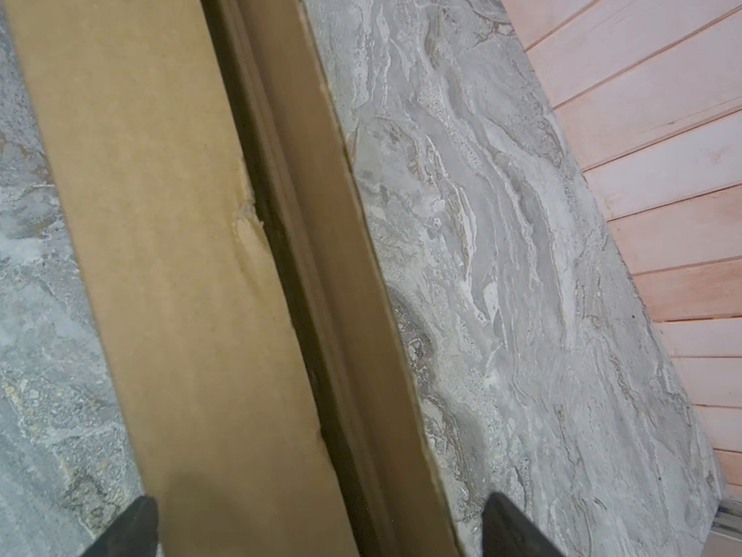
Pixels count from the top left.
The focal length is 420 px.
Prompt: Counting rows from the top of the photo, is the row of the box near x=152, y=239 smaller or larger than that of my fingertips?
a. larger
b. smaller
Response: b.

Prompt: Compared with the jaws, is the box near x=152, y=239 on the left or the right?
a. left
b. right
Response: a.

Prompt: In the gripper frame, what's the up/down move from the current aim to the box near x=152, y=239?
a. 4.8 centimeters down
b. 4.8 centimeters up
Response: b.

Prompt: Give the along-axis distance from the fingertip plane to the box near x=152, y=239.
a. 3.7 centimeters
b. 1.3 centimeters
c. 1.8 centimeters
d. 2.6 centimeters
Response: a.

